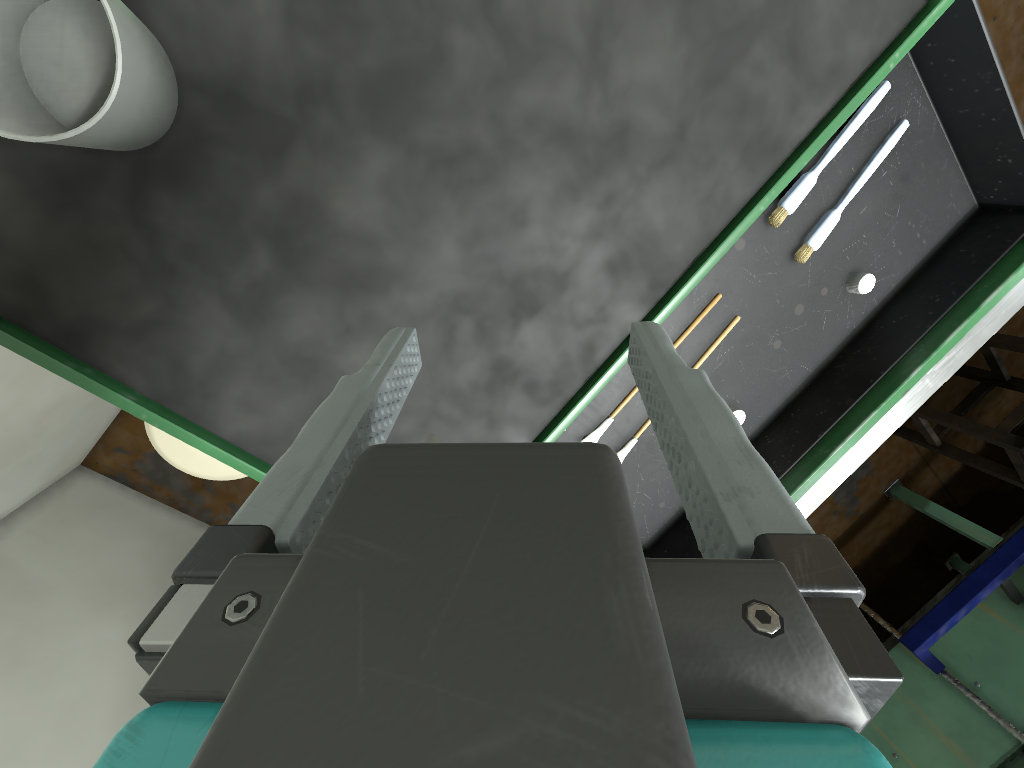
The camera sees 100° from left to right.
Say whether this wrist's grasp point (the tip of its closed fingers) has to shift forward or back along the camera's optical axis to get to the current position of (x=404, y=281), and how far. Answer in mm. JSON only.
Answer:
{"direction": "forward", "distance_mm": 116}

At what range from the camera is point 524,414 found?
334mm

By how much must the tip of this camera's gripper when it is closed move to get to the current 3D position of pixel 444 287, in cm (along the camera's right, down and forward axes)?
(-4.9, -4.9, 12.2)

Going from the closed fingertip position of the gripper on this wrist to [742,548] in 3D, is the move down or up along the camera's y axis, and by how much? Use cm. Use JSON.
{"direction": "down", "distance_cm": 4.4}

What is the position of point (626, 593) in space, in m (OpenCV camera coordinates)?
(0.009, 0.016, 0.034)

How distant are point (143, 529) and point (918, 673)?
2.489m

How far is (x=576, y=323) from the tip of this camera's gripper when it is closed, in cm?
15.9

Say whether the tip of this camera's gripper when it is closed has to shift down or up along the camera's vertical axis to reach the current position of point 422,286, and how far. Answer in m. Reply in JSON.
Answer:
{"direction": "up", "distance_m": 0.049}

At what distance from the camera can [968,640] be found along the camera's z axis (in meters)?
1.458

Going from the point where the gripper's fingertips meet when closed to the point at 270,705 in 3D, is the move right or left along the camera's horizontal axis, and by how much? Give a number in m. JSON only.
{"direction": "left", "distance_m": 0.020}

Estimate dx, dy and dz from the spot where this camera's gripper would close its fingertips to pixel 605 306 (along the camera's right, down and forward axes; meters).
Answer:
(0.065, -0.042, 0.151)

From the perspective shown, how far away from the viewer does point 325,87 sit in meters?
0.242

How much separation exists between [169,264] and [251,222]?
5.3cm

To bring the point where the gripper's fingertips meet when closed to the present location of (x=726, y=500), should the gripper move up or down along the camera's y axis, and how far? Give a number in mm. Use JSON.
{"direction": "down", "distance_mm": 38}

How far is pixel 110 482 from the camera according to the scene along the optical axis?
1191 mm

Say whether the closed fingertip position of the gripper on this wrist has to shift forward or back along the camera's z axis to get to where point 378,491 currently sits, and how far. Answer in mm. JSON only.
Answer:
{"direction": "back", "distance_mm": 123}

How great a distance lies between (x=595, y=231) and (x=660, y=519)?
388 mm

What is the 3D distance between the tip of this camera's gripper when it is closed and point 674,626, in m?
0.124

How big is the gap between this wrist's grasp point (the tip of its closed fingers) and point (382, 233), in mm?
156

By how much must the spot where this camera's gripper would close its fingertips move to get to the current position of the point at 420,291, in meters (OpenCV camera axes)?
(-0.065, -0.046, 0.120)
